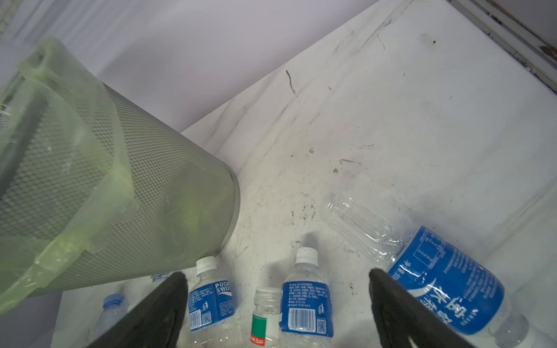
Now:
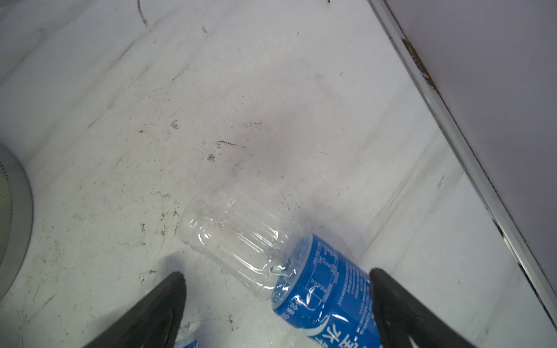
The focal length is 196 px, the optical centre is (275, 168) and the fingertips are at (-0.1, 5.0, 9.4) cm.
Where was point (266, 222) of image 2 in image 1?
[378, 218]
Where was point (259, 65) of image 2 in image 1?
[370, 104]
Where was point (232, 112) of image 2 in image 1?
[350, 139]
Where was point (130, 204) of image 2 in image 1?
[286, 199]
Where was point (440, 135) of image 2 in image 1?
out of view
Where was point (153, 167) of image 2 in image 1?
[298, 177]
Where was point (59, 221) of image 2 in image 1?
[251, 206]
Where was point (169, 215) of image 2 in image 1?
[308, 207]
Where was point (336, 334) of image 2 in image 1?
[443, 296]
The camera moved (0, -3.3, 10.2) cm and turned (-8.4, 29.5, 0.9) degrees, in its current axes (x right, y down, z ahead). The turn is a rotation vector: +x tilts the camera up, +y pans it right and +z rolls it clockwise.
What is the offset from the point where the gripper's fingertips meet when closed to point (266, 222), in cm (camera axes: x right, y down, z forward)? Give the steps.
In image 1: (378, 218)
Lens distortion: small
Without the rotation = (378, 218) rotated by (8.4, -29.5, -0.9) degrees = (268, 183)
Disparity in y = 183 − 222 = -39 px
Pixels from centre = 183 − 168 = 15 px
Depth = (focal length × move down − pixels from centre × move ahead) ÷ disparity = (196 × (-3.3) − 15 × 10.2) ÷ (-39) = (-646.8 − 153) ÷ (-39) = -799.8 ÷ (-39) = 20.5 cm
Right of the camera ≈ -1.0 cm
Down from the camera ≈ 5.3 cm
From the fingertips = (right, down, depth) − fingertips = (-1.0, 5.3, 20.5) − (-0.1, 5.0, 9.4) = (-0.9, 0.3, 11.1) cm
Between the fingers? no
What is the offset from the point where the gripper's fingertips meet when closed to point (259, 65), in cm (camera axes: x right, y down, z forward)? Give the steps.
In image 1: (370, 104)
Lens distortion: small, but non-square pixels can throw off triangulation
Depth by eye ≈ 23.6 cm
Right of the camera ≈ -1.9 cm
Down from the camera ≈ -11.6 cm
From the fingertips = (right, down, depth) − fingertips = (-1.9, -11.6, 23.6) − (-0.1, 5.0, 9.4) = (-1.8, -16.6, 14.2) cm
Between the fingers? no
